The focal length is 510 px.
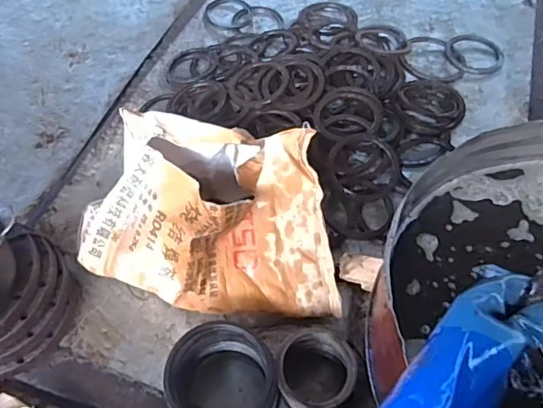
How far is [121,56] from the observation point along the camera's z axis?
138.0 centimetres

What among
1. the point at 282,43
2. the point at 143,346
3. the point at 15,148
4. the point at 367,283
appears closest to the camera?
the point at 367,283

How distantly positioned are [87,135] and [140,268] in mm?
475

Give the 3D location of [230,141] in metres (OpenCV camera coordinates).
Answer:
(-0.080, -0.123, 0.972)

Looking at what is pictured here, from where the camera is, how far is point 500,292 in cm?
50.4

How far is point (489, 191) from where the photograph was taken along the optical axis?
0.78 meters

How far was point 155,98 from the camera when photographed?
1.25 metres

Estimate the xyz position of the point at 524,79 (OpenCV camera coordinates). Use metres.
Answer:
(0.598, -0.296, 1.210)

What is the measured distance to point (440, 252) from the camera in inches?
28.63

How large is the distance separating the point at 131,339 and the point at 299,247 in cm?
34.7

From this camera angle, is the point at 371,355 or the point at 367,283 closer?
the point at 371,355

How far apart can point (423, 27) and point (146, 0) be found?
834 mm

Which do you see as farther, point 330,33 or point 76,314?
point 330,33

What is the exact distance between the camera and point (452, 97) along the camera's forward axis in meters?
1.19

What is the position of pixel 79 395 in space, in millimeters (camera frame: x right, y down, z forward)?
(-327, 322, 877)

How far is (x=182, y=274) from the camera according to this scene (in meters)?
0.88

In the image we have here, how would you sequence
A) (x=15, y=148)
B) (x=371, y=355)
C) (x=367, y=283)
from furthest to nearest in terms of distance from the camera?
(x=15, y=148)
(x=367, y=283)
(x=371, y=355)

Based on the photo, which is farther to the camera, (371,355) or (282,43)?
(282,43)

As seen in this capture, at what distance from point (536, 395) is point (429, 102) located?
735mm

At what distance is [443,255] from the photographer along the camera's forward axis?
72.4 cm

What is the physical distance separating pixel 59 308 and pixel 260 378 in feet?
1.22

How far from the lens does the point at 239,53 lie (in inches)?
50.86

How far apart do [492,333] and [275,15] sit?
117.9 centimetres
